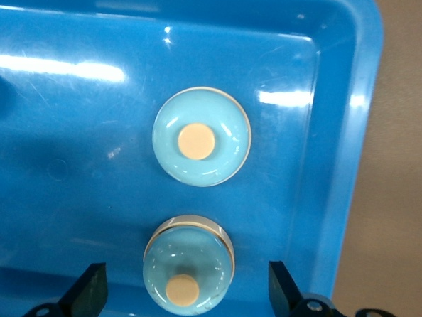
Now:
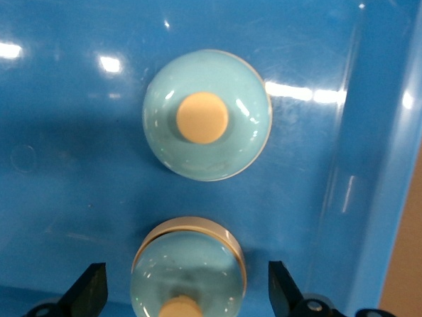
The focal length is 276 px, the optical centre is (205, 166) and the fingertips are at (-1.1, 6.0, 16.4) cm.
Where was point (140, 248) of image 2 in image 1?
[150, 239]
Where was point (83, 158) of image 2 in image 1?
[105, 169]
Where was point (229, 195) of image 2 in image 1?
[220, 196]
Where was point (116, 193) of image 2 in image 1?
[131, 196]
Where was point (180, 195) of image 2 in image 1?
[182, 197]
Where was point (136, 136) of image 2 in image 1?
[147, 151]
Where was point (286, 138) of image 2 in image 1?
[264, 152]
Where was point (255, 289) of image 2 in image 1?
[242, 273]
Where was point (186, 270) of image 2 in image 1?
[186, 255]
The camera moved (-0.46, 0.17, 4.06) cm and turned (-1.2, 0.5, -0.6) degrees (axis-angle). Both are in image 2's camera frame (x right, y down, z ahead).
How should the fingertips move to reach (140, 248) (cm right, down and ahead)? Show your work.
Same point in image 1: (150, 239)
Lens distortion: small
Corrected for the turn = (150, 239) rotated by (1.2, -0.5, 0.6) degrees = (147, 232)
Parallax in y = 232 − 248 = -16 px
Pixels from centre = 232 − 166 = 66 px
Depth = (focal length × move down − pixels from centre × move ahead) / parallax = (276 × 0.17 − 66 × 4.06) / (-16) = (46.92 − 267.96) / (-16) = -221.04 / (-16) = 13.8 cm
Right of the camera = (x − centre x) × depth / focal length = (140 − 205) × 13.8 / 276 = -3.2 cm
Down from the camera = (y − centre y) × depth / focal length = (248 − 166) × 13.8 / 276 = 4.1 cm
Offset = (right, down, depth) − fingertips = (-3.2, 4.1, 13.8) − (-1.1, 6.0, 16.4) = (-2.1, -1.9, -2.6) cm
Between the fingers? no
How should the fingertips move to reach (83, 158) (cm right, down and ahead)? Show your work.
Same point in image 1: (105, 169)
Lens distortion: small
Corrected for the turn = (105, 169) rotated by (1.2, -0.5, 0.6) degrees = (102, 162)
Parallax in x = 102 − 83 = 19 px
Pixels from centre = 102 − 205 = -103 px
Depth = (focal length × move right − pixels from centre × move ahead) / parallax = (276 × (-0.46) − (-103) × 4.06) / 19 = (-126.96 − (-418.18)) / 19 = 291.22 / 19 = 15.3 cm
Right of the camera = (x − centre x) × depth / focal length = (83 − 205) × 15.3 / 276 = -6.8 cm
Down from the camera = (y − centre y) × depth / focal length = (158 − 166) × 15.3 / 276 = -0.4 cm
Offset = (right, down, depth) − fingertips = (-6.8, -0.4, 15.3) − (-1.1, 6.0, 16.4) = (-5.7, -6.4, -1.1) cm
Between the fingers? no
